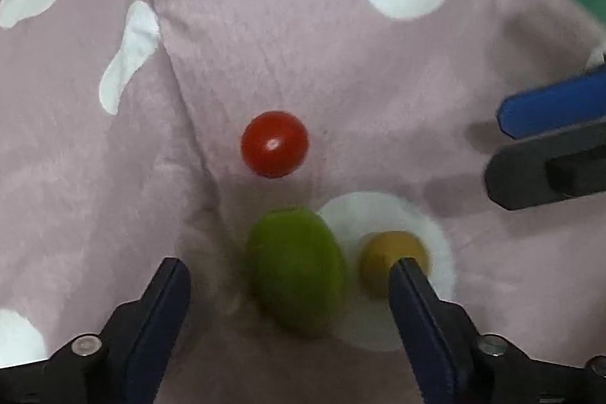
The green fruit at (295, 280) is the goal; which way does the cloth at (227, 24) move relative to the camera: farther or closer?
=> Closer.
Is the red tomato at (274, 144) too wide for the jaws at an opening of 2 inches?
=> No.
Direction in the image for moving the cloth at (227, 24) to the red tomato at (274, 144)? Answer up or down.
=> Down.
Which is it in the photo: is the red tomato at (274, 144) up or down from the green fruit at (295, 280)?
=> Up.
